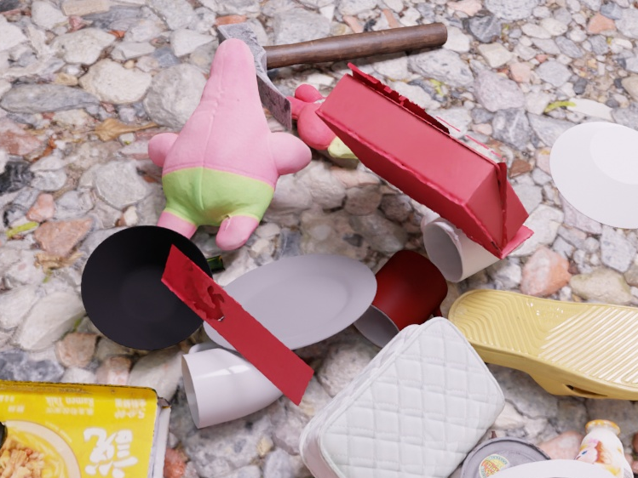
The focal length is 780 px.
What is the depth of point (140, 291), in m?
0.765
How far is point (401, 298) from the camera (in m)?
0.792
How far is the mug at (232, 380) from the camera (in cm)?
77.0
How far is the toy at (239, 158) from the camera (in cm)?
85.4
